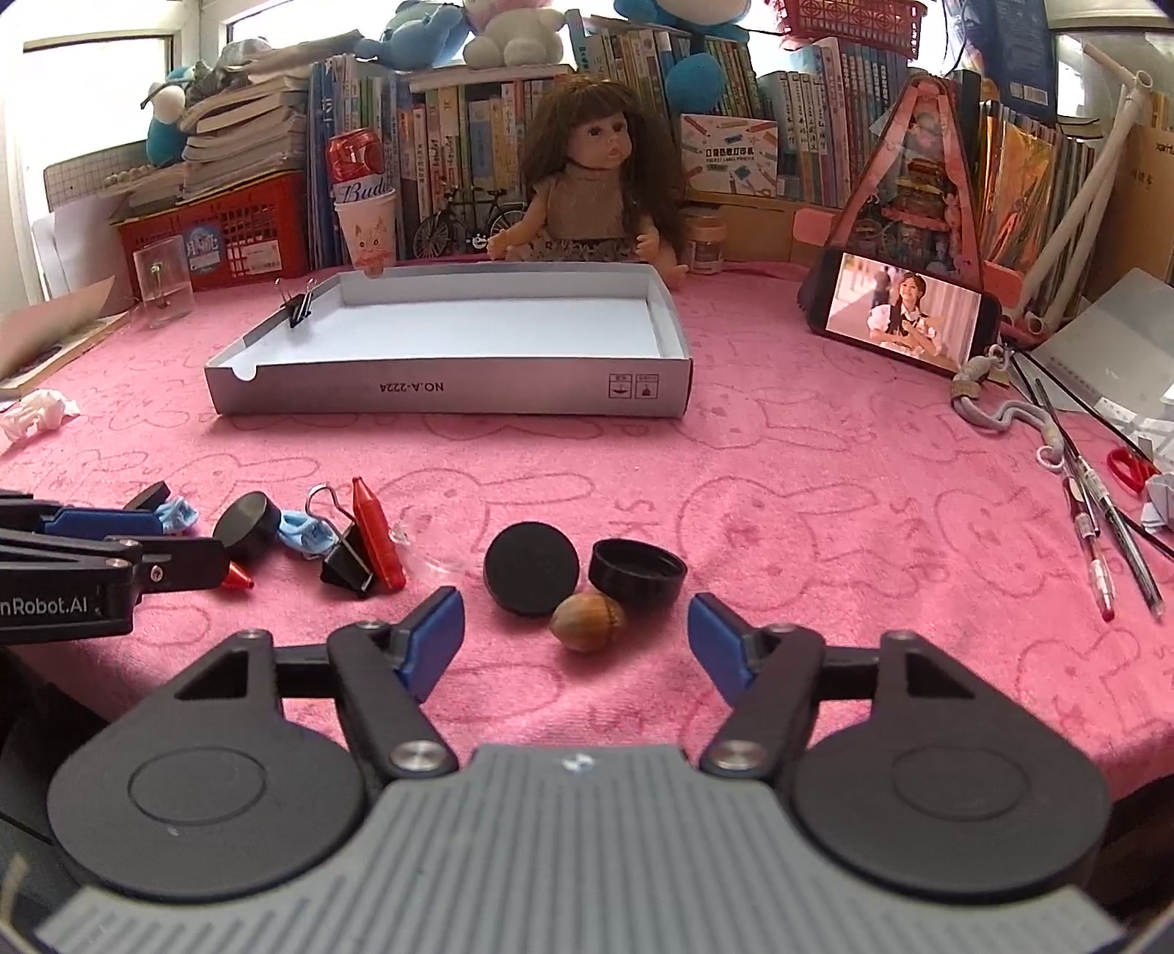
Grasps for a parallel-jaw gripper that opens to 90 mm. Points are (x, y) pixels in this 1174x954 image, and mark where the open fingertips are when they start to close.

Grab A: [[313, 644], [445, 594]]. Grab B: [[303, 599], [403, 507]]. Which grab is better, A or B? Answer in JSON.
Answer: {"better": "B", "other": "misses"}

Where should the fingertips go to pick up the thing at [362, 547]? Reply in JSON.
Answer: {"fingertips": [[301, 580], [422, 542]]}

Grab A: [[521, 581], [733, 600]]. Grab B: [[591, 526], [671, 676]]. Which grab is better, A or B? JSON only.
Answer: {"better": "B", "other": "blocked"}

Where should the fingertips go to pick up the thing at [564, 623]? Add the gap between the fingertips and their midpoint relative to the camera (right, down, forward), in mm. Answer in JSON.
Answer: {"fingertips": [[607, 682], [626, 534]], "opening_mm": 70, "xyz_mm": [13, 46, 186]}

